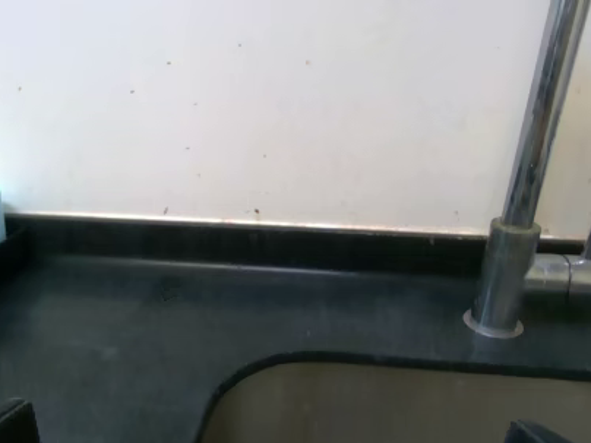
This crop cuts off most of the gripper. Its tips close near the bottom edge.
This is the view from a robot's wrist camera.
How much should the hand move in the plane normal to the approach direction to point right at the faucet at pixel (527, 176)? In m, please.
right: 0.191m, down: 0.034m
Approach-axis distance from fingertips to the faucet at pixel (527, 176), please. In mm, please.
286mm
